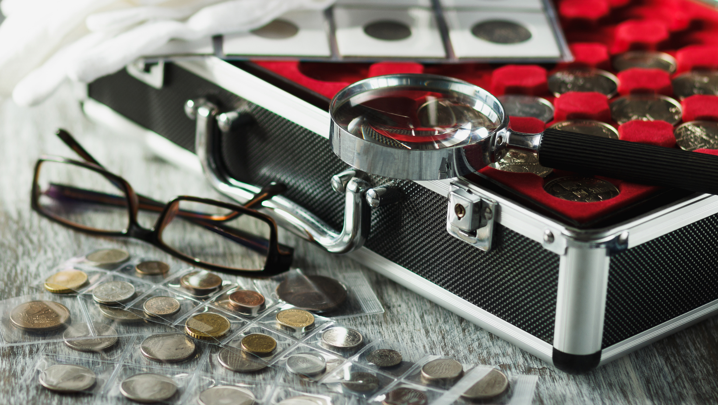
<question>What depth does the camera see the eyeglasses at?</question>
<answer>About 642 mm.</answer>
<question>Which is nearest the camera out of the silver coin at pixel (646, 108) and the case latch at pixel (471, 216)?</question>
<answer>The case latch.</answer>
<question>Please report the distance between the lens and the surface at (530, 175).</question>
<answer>About 560 mm.</answer>
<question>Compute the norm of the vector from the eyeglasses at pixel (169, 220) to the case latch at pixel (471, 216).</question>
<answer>About 176 mm.</answer>
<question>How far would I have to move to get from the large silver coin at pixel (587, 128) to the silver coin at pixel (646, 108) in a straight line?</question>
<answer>About 43 mm.</answer>
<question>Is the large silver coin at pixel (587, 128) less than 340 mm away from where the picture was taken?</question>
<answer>No.</answer>
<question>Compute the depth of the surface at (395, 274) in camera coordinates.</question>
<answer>About 609 mm.</answer>
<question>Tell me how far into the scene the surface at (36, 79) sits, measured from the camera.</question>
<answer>About 673 mm.</answer>
